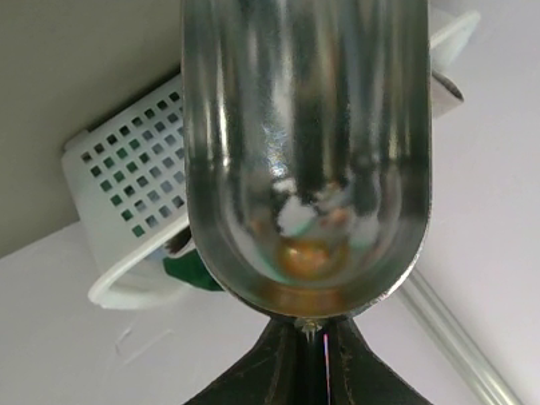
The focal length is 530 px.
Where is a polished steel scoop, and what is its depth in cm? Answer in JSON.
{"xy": [306, 54], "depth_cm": 10.6}
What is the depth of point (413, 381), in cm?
67.6
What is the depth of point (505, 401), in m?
0.71
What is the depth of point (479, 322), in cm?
69.4
